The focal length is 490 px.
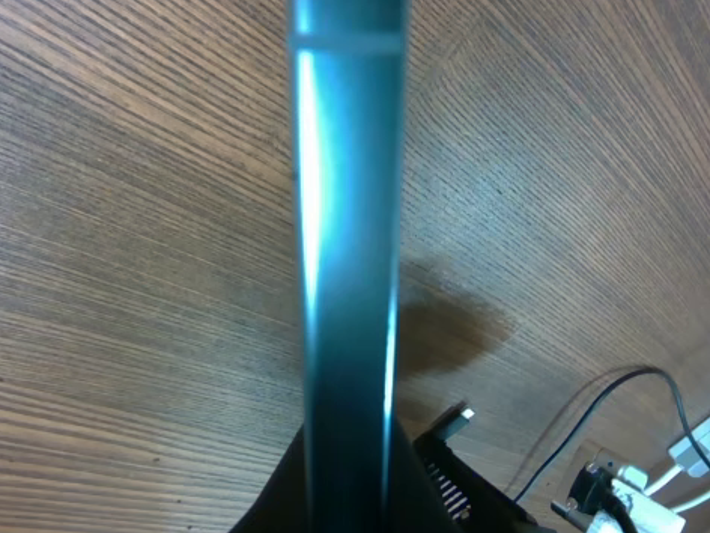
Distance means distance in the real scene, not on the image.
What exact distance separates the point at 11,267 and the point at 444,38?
173mm

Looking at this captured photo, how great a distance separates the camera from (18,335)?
0.184 m

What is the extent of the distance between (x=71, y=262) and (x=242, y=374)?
0.093 m

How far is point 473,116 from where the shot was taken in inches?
7.79

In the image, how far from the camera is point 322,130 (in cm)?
4.5

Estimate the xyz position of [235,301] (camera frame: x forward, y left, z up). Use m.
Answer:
(0.209, 0.051, -0.015)

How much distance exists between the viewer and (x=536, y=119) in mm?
209

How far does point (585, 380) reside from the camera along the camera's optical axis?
35.2cm

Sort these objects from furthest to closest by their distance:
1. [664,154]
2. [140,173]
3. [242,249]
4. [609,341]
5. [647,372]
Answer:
[647,372]
[609,341]
[664,154]
[242,249]
[140,173]

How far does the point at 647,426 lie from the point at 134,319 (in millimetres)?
447

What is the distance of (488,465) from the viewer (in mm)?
377

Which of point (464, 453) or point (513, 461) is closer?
point (464, 453)

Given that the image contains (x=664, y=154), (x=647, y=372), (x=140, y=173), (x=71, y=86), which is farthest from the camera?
(x=647, y=372)

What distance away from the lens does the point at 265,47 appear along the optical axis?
0.157m

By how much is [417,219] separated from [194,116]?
0.102 m

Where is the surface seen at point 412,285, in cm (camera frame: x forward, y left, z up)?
(23.9, -2.8, -0.9)

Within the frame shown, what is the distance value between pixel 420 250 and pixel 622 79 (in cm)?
11.5

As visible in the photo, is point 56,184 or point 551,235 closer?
point 56,184

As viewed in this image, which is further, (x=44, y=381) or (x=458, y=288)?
(x=458, y=288)

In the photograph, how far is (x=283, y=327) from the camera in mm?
226

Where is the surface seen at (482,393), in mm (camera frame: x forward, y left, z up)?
(316, -82, -82)

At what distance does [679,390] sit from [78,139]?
480mm

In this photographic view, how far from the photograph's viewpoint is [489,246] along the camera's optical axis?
24.2 centimetres
